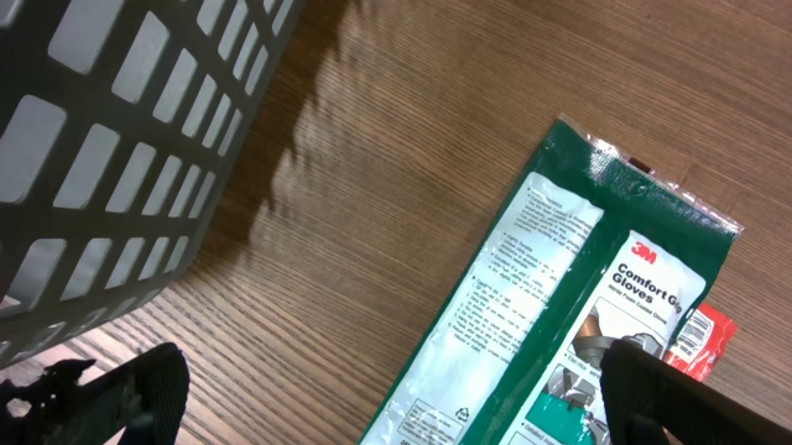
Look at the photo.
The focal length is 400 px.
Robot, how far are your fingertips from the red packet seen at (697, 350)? 25 cm
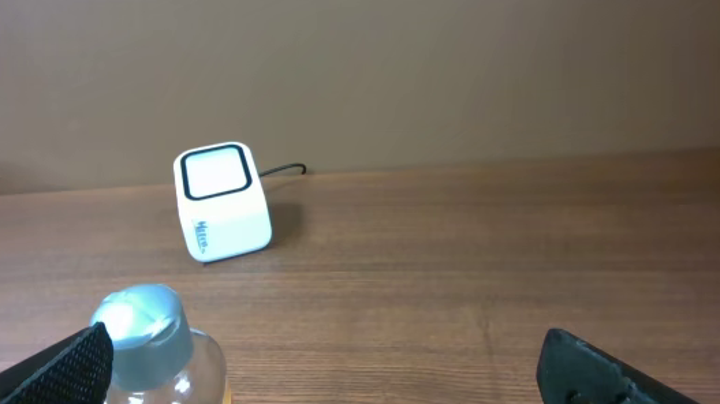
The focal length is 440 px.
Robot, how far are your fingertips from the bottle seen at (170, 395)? 9 cm
